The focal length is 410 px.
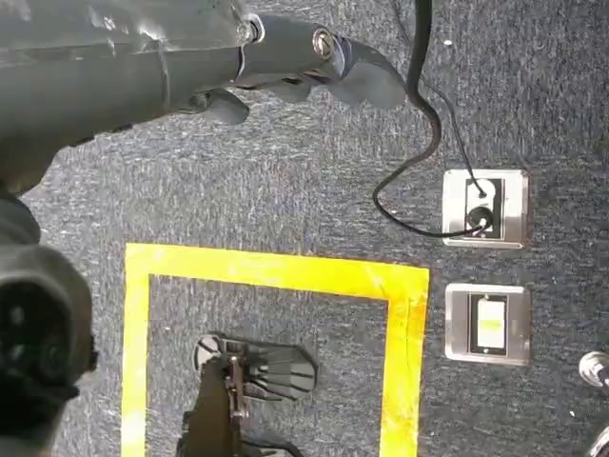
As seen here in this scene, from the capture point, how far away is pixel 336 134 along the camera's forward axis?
2.229ft

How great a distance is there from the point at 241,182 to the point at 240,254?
0.426 ft

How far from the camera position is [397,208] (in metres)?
0.648

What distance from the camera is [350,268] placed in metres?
0.673

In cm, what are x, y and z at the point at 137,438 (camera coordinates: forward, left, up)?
(82.6, 34.3, -43.1)

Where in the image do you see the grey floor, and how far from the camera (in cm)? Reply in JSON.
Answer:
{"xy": [579, 114], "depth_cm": 56.9}

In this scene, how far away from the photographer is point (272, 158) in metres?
0.714

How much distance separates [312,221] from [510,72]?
1.226 feet

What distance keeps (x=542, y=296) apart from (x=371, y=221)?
0.271 m

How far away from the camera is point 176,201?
0.774 meters

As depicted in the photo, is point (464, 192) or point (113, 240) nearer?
point (464, 192)

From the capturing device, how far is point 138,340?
0.811 meters

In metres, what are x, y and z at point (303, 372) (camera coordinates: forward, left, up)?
(0.695, 0.003, -0.246)

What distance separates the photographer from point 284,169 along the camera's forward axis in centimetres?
70.7

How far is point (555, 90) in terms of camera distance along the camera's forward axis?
579mm

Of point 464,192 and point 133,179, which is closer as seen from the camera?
point 464,192

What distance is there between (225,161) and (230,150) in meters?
0.021
